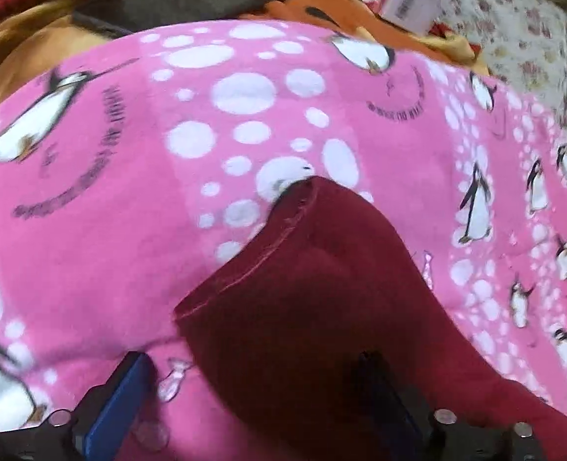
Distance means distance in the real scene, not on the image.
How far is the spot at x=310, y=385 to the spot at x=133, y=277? 67 mm.
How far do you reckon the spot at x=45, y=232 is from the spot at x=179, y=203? 44 mm.
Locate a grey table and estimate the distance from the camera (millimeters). I don't see the grey table anywhere in the frame.
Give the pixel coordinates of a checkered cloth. There isn't a checkered cloth in this view.
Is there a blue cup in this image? No.
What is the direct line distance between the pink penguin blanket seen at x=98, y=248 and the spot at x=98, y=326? 24 mm.
